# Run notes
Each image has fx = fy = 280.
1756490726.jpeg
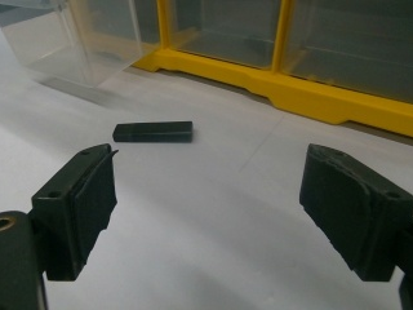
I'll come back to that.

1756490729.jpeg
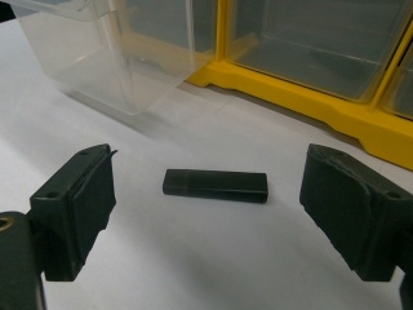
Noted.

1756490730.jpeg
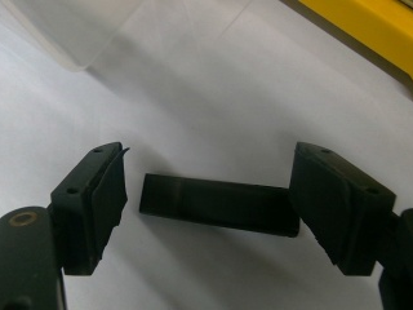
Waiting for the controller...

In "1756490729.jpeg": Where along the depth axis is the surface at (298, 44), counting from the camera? Approx. 20 cm.
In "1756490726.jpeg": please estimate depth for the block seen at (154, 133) Approx. 21 cm.
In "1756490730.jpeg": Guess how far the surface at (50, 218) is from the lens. Approx. 6 cm.
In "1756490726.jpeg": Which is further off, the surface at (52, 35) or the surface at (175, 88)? The surface at (175, 88).
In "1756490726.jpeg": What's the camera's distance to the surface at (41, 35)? Approx. 22 cm.
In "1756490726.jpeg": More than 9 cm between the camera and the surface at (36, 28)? Yep.
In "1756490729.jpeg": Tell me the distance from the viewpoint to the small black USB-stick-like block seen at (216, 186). Approx. 16 cm.
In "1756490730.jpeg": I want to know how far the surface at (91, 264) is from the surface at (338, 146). Approx. 11 cm.
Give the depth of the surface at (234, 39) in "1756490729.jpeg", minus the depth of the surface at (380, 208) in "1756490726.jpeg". 15 cm.
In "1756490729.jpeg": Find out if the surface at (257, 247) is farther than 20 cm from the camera Nope.
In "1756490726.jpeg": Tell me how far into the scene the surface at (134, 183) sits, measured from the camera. Approx. 18 cm.
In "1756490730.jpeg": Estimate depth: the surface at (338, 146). Approx. 13 cm.
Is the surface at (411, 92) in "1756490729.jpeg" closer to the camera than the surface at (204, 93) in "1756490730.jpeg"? Nope.
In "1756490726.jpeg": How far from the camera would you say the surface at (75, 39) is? Approx. 20 cm.
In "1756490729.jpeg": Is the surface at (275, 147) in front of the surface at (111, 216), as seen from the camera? Nope.
